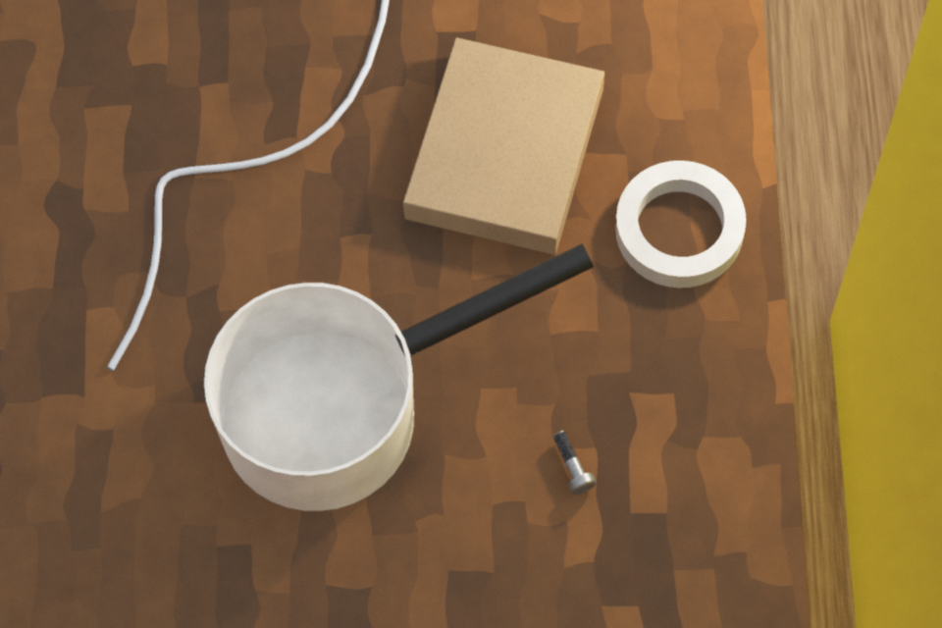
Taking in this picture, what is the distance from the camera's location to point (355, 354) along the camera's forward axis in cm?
199.0

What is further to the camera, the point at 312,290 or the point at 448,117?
the point at 448,117

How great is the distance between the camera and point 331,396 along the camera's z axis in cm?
197.5

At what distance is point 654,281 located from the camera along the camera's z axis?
2015mm

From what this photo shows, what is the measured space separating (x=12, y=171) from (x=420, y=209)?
37.4 cm

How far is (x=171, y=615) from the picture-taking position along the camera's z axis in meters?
1.903

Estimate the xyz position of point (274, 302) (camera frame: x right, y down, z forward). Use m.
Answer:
(-0.165, -0.009, 1.931)

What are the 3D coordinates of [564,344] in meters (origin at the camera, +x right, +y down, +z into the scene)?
(0.081, 0.027, 1.995)

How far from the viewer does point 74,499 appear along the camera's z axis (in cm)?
194.6

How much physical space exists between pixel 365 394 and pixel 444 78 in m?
0.302

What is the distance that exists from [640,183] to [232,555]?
483 millimetres

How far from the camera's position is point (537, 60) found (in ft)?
6.795

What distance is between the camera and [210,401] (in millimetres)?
1877

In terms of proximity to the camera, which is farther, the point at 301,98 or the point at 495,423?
the point at 301,98

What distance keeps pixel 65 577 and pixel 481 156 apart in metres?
0.511

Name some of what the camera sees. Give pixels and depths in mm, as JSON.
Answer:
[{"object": "bolt", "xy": [573, 466], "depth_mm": 1932}]

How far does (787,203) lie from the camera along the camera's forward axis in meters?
3.095
